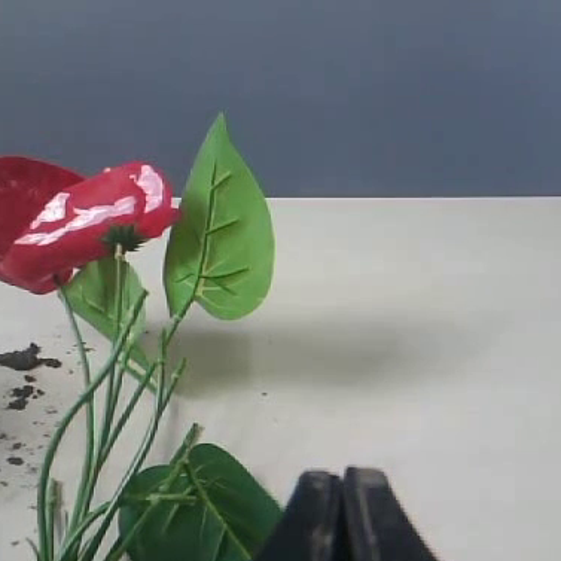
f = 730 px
the red bloom left or right of hand:
left
